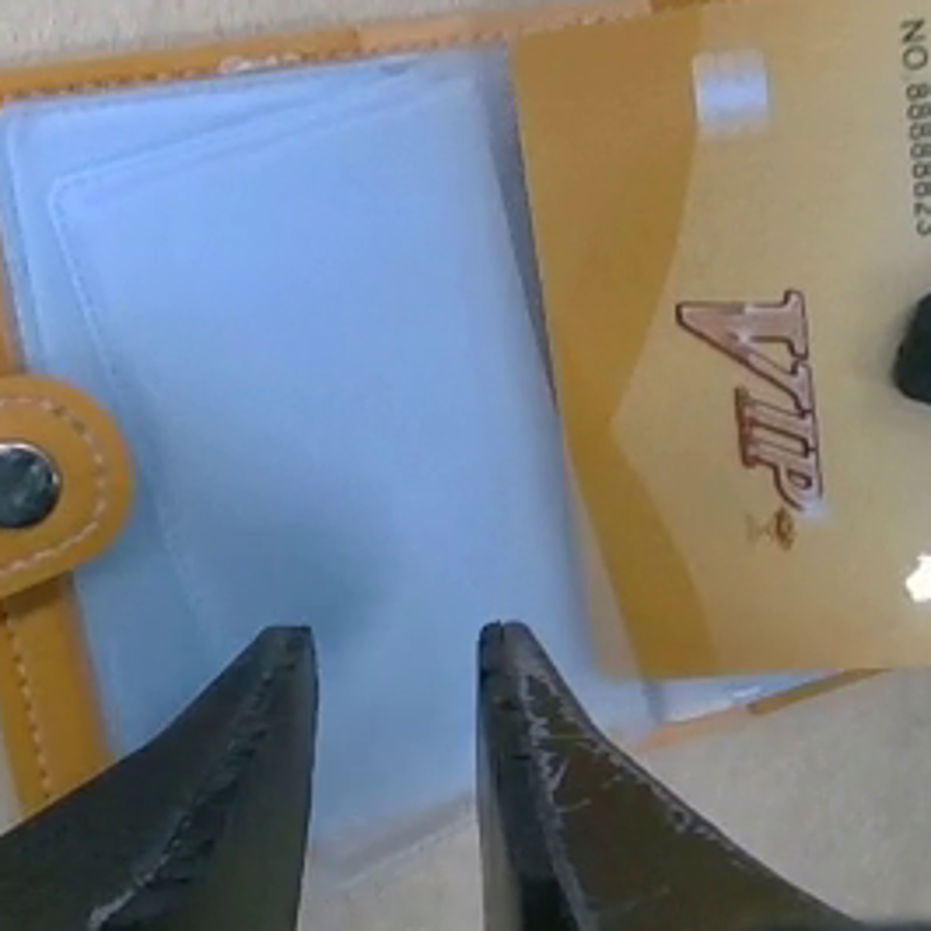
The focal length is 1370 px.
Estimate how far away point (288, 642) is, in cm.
13.8
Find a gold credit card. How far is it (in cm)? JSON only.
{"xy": [757, 169], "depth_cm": 16.4}
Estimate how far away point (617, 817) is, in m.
0.09
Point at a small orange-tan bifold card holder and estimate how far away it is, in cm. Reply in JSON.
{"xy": [386, 337], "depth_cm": 16.9}
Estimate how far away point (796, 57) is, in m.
0.16
